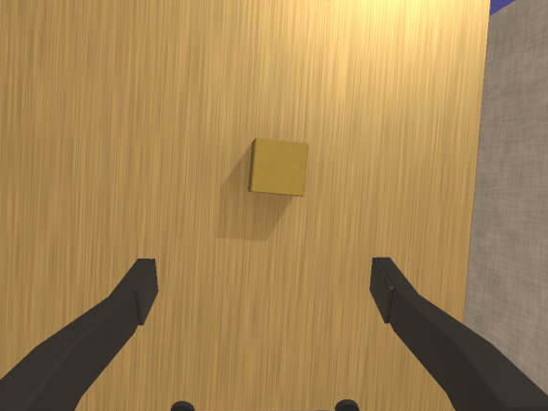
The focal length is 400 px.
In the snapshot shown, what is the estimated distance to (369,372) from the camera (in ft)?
1.081

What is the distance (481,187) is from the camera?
87.3 centimetres

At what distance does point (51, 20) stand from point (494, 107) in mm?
836

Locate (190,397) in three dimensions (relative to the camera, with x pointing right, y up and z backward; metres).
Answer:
(-0.065, -0.149, -0.314)

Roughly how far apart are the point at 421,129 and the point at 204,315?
22.4cm

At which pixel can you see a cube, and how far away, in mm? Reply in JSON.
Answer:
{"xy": [278, 167], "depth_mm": 273}

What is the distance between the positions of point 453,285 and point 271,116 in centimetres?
20.1

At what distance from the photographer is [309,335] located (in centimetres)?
32.2

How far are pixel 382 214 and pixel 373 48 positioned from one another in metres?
0.129

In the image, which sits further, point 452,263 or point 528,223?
point 528,223

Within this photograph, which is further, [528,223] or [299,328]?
[528,223]

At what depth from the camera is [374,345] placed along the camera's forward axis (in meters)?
0.329

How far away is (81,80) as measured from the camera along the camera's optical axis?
28.9cm

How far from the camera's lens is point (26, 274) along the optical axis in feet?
0.962

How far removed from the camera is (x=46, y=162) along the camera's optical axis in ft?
0.951

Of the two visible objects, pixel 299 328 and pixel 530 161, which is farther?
pixel 530 161

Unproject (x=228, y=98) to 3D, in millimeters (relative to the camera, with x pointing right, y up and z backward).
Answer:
(-34, 80, -302)

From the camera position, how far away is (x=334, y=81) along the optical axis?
311 mm
